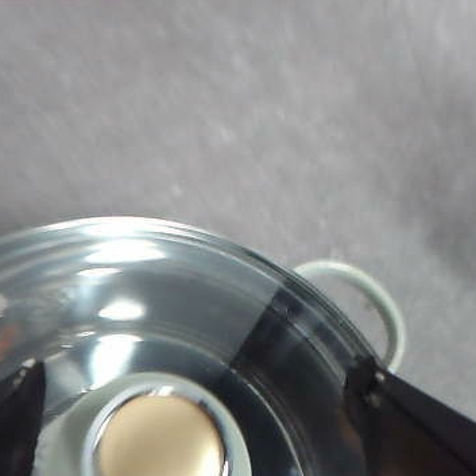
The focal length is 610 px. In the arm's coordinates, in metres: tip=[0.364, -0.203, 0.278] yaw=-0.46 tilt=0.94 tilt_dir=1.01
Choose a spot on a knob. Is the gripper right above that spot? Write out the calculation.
Knob: pixel (158, 464)
Going straight down, the gripper lands at: (170, 459)
Error right in the image ≈ -0.004 m
Error up in the image ≈ -0.002 m
Image right, in the arm's axes = (cos(yaw), sin(yaw)) = (cos(-0.46), sin(-0.46)) = (0.896, -0.444)
Image up, in the arm's axes = (-sin(yaw), cos(yaw)) = (0.444, 0.896)
Move = error right * image right + error up * image up = -0.004 * (0.896, -0.444) + (-0.002) * (0.444, 0.896) = (-0.004, 0.000) m
Goal = tip + move = (0.364, -0.203) + (-0.004, 0.000) = (0.360, -0.203) m
Distance to move = sqrt((-0.004)^2 + 0.000^2) = 0.004 m
Lined up (within 0.02 m)? 0.004 < 0.02, so yes
